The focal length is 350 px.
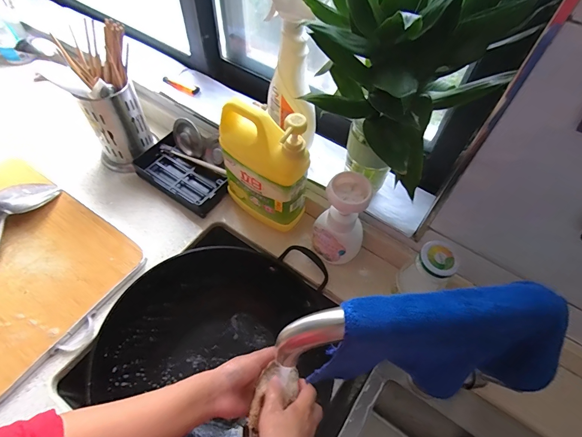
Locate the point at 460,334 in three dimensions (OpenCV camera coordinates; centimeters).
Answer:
(12.0, 8.2, 24.4)

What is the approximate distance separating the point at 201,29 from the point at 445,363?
71.7 cm

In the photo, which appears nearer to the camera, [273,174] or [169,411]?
[169,411]

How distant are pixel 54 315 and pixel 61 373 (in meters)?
0.085

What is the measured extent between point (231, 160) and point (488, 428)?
0.554m

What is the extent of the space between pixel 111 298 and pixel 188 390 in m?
0.234

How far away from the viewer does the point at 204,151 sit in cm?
70.7

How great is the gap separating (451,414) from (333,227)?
0.332m

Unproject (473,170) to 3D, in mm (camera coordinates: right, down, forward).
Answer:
(219, -58, 414)

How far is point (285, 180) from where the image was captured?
1.671 feet

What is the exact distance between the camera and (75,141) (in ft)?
3.640

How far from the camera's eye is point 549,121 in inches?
12.91

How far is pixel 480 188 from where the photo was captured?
0.431 meters

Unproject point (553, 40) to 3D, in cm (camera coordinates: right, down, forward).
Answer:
(21.7, -14.7, 28.6)

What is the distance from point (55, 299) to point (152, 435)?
11.77 inches

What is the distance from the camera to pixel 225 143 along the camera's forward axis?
1.783 ft

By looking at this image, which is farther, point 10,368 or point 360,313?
point 10,368

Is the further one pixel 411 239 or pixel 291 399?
pixel 411 239

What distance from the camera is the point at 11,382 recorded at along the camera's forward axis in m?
0.477

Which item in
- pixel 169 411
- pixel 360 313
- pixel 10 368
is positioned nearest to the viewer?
pixel 360 313

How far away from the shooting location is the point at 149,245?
0.616 meters

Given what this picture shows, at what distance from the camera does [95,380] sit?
19.11 inches

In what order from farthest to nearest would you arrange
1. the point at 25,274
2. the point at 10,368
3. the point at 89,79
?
the point at 89,79 → the point at 25,274 → the point at 10,368
